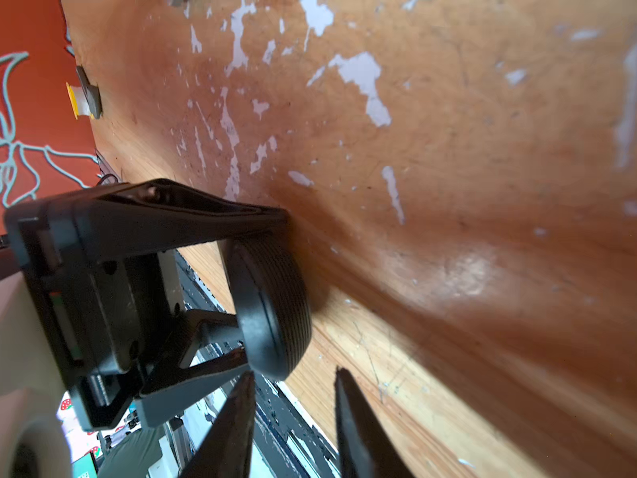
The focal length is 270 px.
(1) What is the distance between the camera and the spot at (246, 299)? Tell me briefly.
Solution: About 10.8 centimetres from the camera.
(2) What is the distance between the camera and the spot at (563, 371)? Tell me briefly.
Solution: About 7.5 centimetres from the camera.
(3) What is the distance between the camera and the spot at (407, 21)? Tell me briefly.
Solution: About 7.7 centimetres from the camera.
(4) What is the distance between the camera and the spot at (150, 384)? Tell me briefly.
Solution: About 12.0 centimetres from the camera.
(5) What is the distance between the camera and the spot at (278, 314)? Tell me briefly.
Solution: About 10.4 centimetres from the camera.
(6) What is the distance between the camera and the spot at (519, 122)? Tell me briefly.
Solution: About 6.7 centimetres from the camera.
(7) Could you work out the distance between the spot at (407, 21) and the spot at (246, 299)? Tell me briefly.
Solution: Best guess: 10.2 centimetres.
